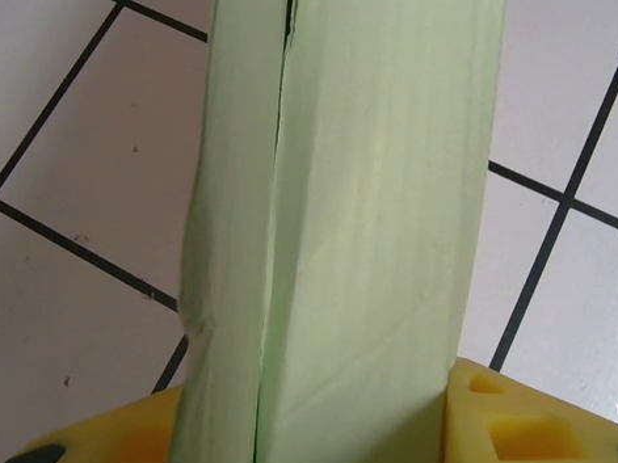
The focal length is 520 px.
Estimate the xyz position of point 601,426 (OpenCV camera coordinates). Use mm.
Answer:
(39, 26, 69)

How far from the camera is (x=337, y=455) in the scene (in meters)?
0.07

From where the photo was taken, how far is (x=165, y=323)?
0.19 meters

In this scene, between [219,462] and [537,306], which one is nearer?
[219,462]

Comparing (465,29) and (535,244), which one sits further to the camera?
(535,244)

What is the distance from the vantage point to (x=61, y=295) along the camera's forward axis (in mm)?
198

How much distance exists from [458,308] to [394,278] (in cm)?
1.4

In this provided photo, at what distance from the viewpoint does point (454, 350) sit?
8.2 cm

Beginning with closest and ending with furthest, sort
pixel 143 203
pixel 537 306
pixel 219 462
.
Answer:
pixel 219 462, pixel 537 306, pixel 143 203

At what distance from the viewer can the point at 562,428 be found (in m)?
0.07

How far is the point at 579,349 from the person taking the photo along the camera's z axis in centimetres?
17.5

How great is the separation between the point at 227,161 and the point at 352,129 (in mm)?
19

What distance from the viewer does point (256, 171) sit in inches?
2.71

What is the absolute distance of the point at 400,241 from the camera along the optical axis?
77mm

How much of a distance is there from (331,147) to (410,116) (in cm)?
1.4

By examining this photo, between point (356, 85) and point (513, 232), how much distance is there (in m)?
0.13

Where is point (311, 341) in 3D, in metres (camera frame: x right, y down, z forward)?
(0.000, 0.015, 0.071)
